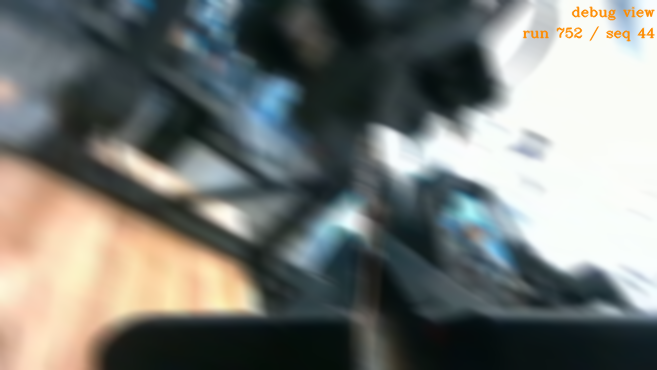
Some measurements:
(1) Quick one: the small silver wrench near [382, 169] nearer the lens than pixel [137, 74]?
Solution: yes
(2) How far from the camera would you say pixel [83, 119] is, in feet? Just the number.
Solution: 1.5
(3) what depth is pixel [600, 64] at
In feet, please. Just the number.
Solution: 9.4
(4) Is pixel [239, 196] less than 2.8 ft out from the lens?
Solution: yes
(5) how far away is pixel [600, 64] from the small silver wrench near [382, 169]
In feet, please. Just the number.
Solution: 12.3
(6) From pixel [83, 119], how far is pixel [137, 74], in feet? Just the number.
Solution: 0.3
